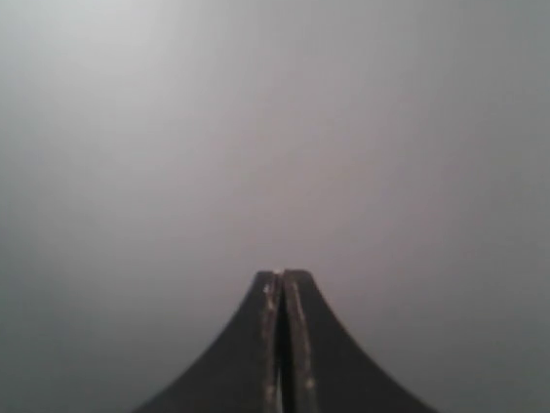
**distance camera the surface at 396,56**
About 39.7cm from the camera.

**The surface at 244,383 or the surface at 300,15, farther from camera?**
The surface at 300,15, by depth.

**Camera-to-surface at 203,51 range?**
I'd say 41.0cm.

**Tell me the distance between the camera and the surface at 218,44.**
About 40.9cm.

